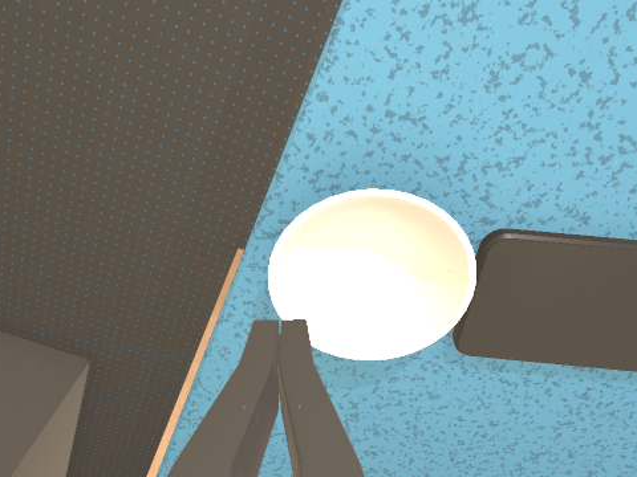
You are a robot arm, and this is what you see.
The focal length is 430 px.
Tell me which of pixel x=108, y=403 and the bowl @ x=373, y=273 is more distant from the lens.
The more distant is pixel x=108, y=403.
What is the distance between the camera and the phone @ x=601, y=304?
That's 207 millimeters.
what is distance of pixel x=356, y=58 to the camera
Its depth is about 166 millimeters.
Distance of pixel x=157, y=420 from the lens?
That's 1414 millimeters.
